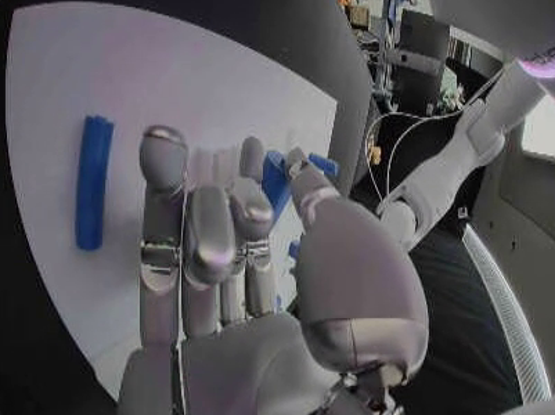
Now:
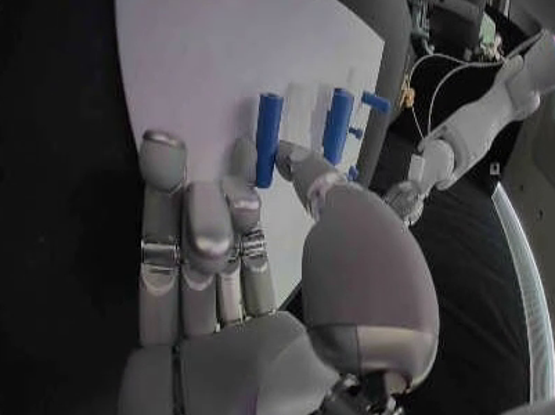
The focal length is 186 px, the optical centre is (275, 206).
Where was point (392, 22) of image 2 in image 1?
[346, 82]
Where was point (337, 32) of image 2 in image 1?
[269, 92]
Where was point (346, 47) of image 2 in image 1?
[284, 109]
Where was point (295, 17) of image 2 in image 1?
[206, 78]
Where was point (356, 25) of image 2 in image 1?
[297, 85]
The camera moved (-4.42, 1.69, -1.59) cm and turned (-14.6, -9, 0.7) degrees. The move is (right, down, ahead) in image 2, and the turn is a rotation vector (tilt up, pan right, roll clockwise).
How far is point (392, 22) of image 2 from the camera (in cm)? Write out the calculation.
Match in image 1: (346, 82)
Lens distortion: too large to triangulate
Depth ≈ 26.4 cm
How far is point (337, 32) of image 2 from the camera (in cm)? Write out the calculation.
Match in image 1: (269, 92)
Lens distortion: too large to triangulate
Depth ≈ 14.5 cm
